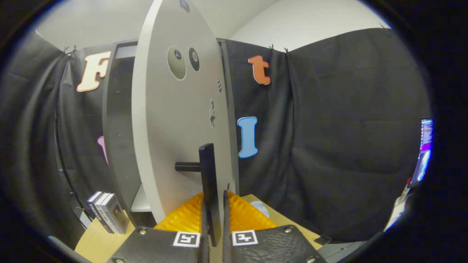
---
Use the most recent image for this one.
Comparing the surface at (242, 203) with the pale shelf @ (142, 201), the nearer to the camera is the surface at (242, 203).
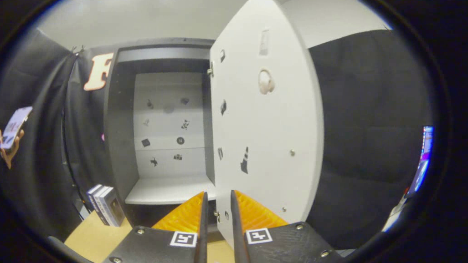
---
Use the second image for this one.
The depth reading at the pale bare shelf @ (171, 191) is 0.49 metres.
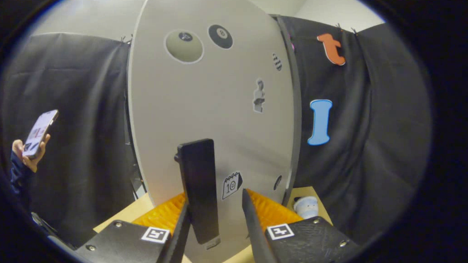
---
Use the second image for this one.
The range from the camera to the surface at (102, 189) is 0.47 metres.
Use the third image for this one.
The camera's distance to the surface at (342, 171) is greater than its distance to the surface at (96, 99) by 0.35 metres.
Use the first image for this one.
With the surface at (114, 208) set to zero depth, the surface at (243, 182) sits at 0.63 metres.
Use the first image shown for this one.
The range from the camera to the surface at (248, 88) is 1.03 metres.
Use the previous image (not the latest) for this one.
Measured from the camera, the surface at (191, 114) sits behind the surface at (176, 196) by 0.27 metres.
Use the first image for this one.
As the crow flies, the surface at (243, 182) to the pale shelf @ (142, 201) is 0.80 metres.
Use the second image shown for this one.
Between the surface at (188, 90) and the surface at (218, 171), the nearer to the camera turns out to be the surface at (218, 171).
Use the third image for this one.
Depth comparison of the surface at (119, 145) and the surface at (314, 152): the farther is the surface at (314, 152).
